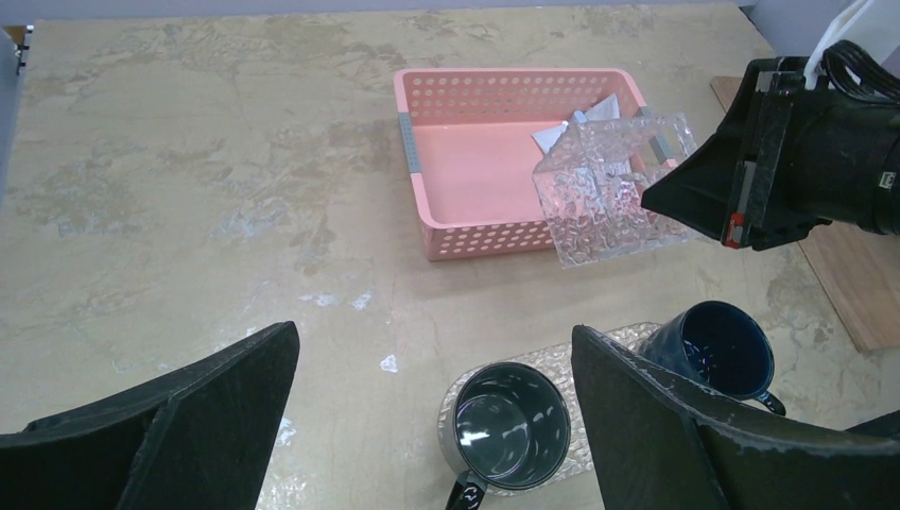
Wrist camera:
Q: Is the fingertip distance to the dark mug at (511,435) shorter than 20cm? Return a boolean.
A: false
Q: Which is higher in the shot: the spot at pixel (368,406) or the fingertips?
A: the fingertips
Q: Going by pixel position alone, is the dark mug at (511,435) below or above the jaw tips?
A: below
